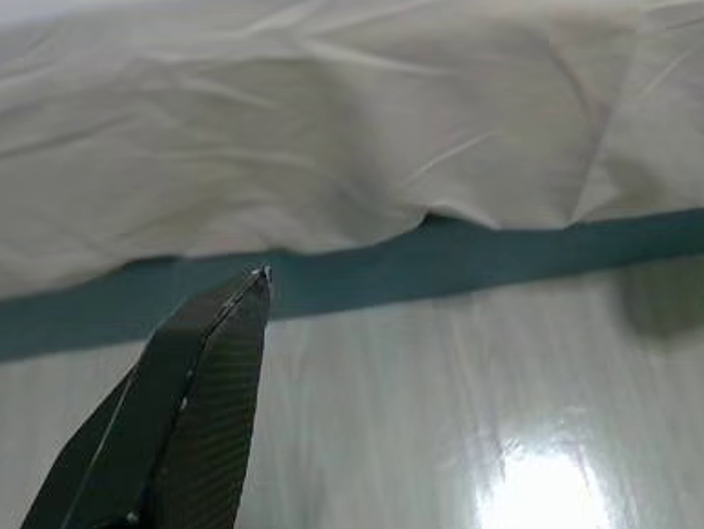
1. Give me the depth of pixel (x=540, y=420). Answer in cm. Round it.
68 cm.
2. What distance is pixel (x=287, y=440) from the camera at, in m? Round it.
0.70 m.
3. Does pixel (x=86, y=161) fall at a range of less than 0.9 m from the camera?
Yes.
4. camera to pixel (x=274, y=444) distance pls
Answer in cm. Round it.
70 cm.
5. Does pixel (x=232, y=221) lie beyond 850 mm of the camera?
No.
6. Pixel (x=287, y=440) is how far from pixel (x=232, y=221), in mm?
280 mm.
